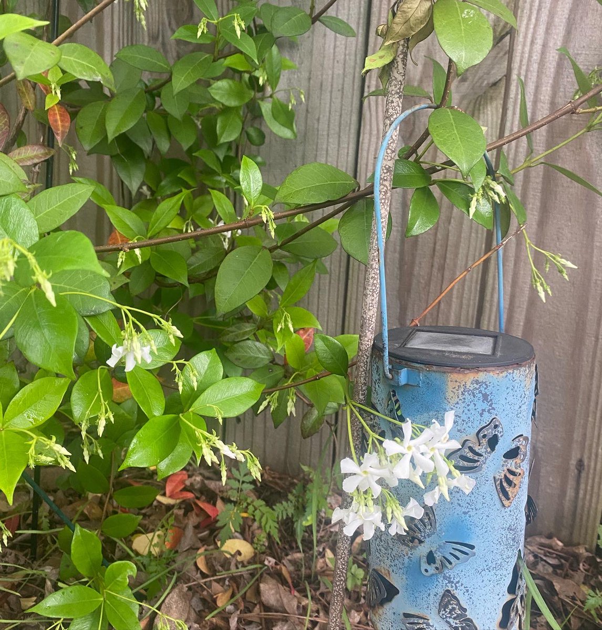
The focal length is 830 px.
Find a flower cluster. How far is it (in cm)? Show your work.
Pixel: (395, 469)
Edge pixels: (333, 521), (456, 440)
Apparent span = sqrt((456 - 333)^2 + (521 - 440)^2) = 147 px
Real span ≈ 10.2 cm
Depth = focal length * real span / apparent span = 830 * 10.2 / 147 = 57.6 cm
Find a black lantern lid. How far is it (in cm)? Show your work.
Pixel: (454, 347)
Edge pixels: (374, 342), (533, 350)
Apparent span = sqrt((533 - 374)^2 + (350 - 342)^2) = 159 px
Real span ≈ 13.0 cm
Depth = focal length * real span / apparent span = 830 * 13.0 / 159 = 67.9 cm
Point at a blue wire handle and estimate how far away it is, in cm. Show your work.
Pixel: (382, 240)
Edge pixels: (391, 377), (404, 112)
Apparent span = sqrt((404 - 391)^2 + (377 - 112)^2) = 265 px
Real span ≈ 20.0 cm
Depth = focal length * real span / apparent span = 830 * 20.0 / 265 = 62.6 cm
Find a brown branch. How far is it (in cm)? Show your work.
Pixel: (234, 226)
Edge pixels: (96, 250), (372, 191)
Apparent span = sqrt((372 - 96)^2 + (250 - 191)^2) = 282 px
Real span ≈ 23.4 cm
Depth = focal length * real span / apparent span = 830 * 23.4 / 282 = 68.9 cm
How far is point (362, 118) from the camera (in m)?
0.889
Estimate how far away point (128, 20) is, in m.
0.919
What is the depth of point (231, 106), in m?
0.853
